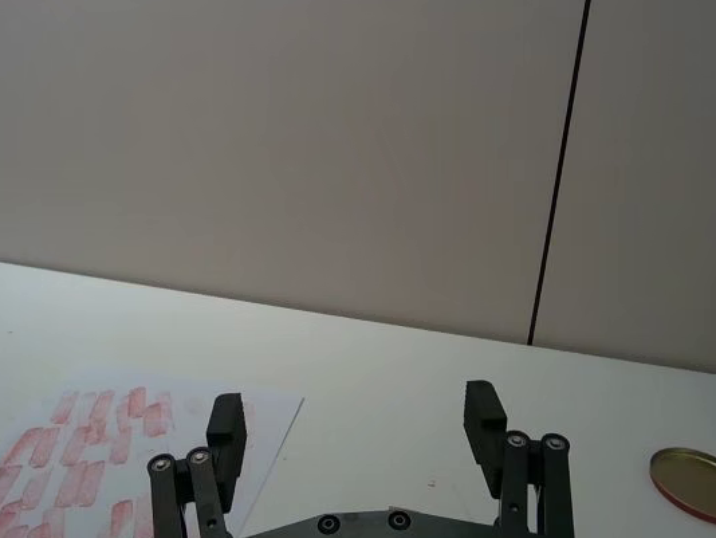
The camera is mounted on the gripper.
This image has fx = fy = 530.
Hey, which is nearer the camera, the spot at (396, 66) or the spot at (203, 176)?

The spot at (396, 66)

Hey, which is nearer the camera, the spot at (158, 59) or the spot at (254, 490)?

The spot at (254, 490)

Hey, which is nearer the camera, the spot at (512, 157) or the spot at (102, 448)?

The spot at (102, 448)

Estimate depth: the spot at (487, 129). Measure in mm.

475 millimetres

In three-dimensional space, how far apart are the spot at (396, 66) and the spot at (487, 129)? Measure in mm.

100 millimetres

Say how far the spot at (203, 176) is from the spot at (102, 448). Measure in mm.

300 millimetres

